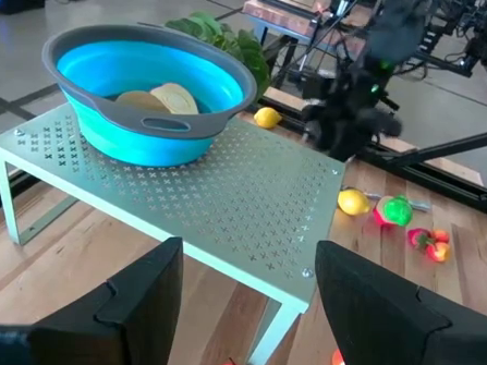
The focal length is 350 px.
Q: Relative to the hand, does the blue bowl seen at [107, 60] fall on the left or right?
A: I'm going with left.
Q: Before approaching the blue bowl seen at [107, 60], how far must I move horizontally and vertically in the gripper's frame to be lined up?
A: Shift 5.2 inches to the left and 2.6 inches up.
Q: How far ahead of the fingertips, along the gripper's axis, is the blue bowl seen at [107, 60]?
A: Still 12.7 inches.
